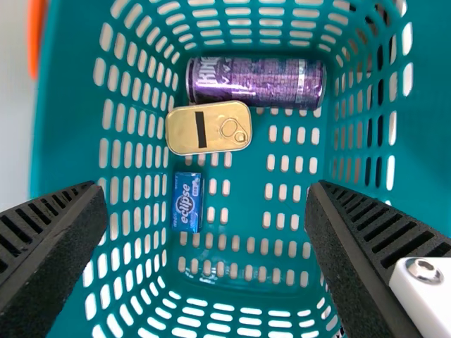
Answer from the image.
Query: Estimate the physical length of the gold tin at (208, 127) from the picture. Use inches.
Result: I'd say 3.9 in.
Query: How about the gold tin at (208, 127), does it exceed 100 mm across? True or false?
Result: False
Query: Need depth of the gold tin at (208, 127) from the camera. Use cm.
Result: The camera is 31.8 cm from the gold tin at (208, 127).
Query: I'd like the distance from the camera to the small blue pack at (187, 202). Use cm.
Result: Close to 34.8 cm.
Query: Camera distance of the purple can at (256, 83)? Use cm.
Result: Depth: 30.3 cm.
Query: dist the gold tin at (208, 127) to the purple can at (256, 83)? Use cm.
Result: It comes to 7.3 cm.
